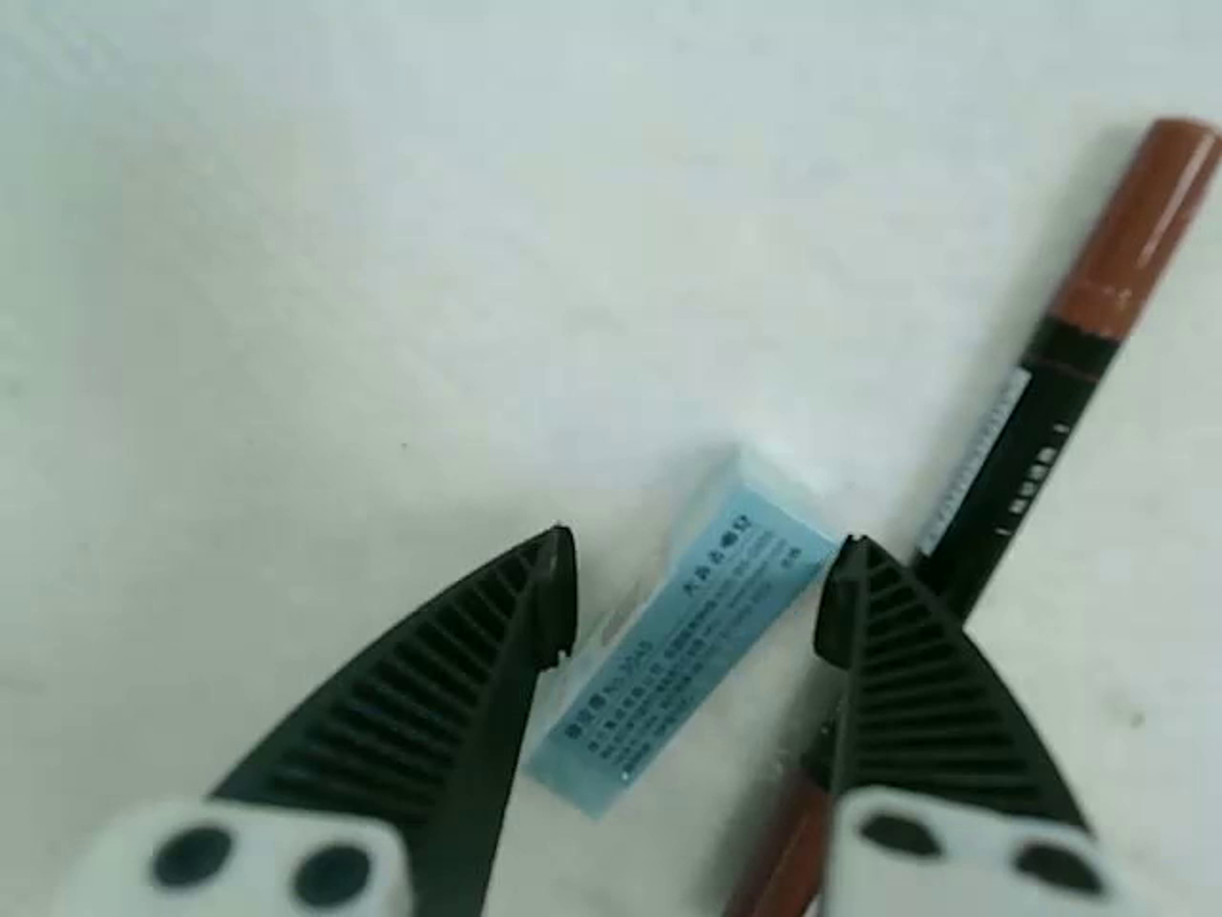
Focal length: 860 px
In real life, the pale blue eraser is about 0.065 m long.
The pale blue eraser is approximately 0.019 m in width.
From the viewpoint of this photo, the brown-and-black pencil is 0.120 m away.
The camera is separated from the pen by 0.116 m.
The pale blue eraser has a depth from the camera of 0.134 m.
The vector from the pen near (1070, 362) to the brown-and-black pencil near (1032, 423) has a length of 0.009 m.
